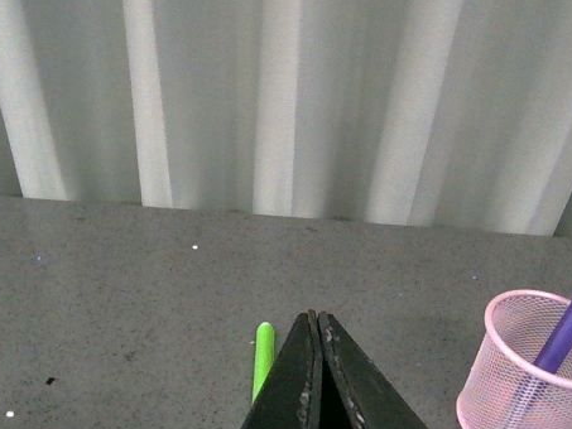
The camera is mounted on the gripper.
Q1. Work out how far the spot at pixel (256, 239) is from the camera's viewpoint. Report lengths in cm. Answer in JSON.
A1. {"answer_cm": 59.6}

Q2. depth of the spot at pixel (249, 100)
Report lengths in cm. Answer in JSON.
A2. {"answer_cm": 59.6}

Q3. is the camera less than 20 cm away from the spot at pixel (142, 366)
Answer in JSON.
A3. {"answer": false}

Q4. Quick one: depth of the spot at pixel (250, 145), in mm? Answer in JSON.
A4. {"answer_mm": 623}

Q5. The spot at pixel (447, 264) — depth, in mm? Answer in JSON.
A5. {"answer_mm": 582}

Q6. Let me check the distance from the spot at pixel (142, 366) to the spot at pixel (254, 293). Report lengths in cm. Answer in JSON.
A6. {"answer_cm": 13.9}

